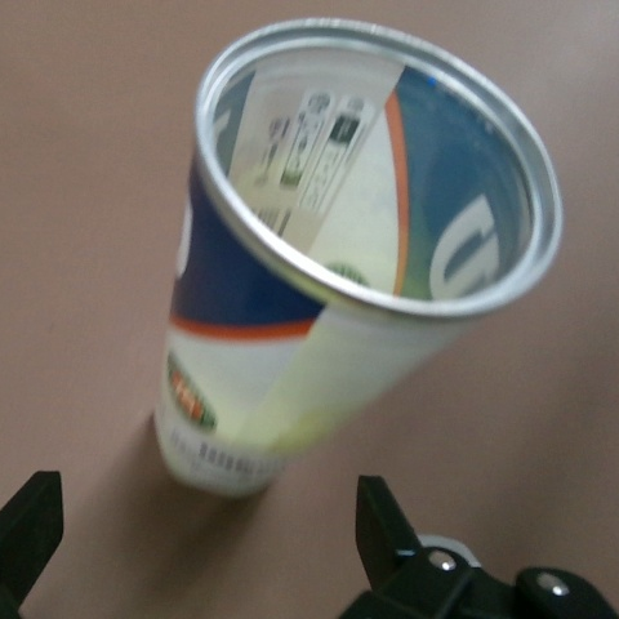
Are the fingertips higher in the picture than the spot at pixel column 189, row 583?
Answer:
Yes.
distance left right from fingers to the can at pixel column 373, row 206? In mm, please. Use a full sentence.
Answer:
The side-to-side move that centers the gripper on the can at pixel column 373, row 206 is 52mm to the right.
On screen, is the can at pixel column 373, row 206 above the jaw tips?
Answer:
Yes.
